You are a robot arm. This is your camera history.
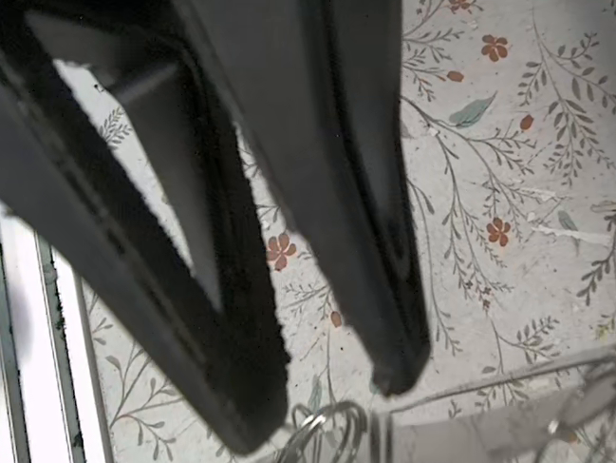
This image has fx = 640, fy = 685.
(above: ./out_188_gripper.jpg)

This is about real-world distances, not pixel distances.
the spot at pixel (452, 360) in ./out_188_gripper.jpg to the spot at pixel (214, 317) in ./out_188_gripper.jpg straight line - 27 cm
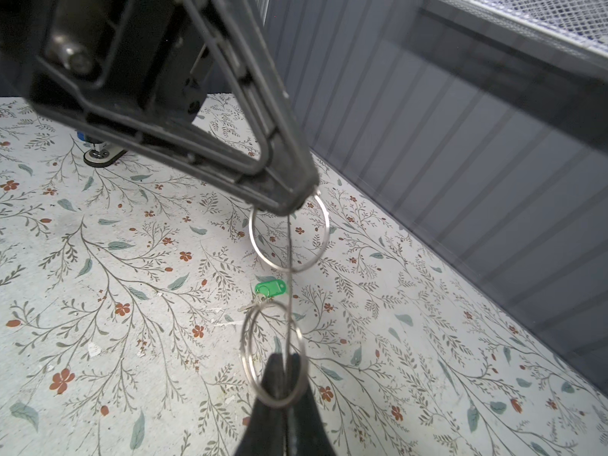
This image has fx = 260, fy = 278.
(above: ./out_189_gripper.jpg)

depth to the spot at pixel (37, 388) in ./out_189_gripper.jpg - 21 cm
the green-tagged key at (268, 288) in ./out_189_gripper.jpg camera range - 36 cm
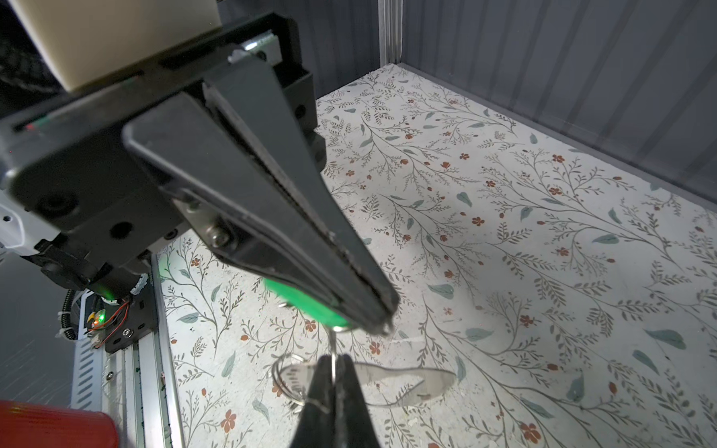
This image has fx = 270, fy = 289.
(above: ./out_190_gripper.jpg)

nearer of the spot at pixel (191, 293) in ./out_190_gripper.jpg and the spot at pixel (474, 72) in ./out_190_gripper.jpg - The spot at pixel (191, 293) in ./out_190_gripper.jpg
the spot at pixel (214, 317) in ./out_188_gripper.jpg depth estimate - 9 cm
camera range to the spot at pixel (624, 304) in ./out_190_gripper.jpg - 34 cm
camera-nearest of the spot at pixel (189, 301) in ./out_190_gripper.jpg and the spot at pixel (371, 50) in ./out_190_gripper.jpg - The spot at pixel (189, 301) in ./out_190_gripper.jpg
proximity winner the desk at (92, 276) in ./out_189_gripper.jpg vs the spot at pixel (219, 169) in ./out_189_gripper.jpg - The spot at pixel (219, 169) in ./out_189_gripper.jpg
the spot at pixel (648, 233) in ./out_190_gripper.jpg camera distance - 39 cm
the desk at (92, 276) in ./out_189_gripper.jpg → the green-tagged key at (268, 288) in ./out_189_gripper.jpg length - 22 cm
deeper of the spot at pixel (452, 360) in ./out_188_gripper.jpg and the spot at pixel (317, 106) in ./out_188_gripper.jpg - The spot at pixel (452, 360) in ./out_188_gripper.jpg
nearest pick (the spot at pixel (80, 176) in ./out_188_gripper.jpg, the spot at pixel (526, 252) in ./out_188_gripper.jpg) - The spot at pixel (80, 176) in ./out_188_gripper.jpg
